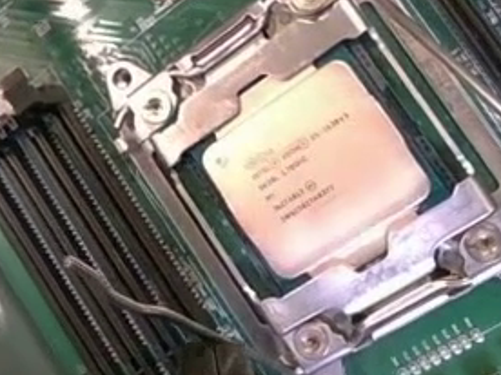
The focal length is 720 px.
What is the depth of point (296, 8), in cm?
16.7
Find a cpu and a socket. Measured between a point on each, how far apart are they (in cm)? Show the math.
Cpu: pixel (313, 171), depth ≈ 16.8 cm
Socket: pixel (451, 250), depth ≈ 16.2 cm
Gap in the image plane ≈ 3.5 cm
Depth gap = 16.8 - 16.2 = 0.6 cm
Distance = sqrt(gap in the image plane^2 + depth gap^2) = sqrt(3.5^2 + 0.6^2) = 3.6 cm
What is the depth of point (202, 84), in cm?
17.7
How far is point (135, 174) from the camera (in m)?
0.19
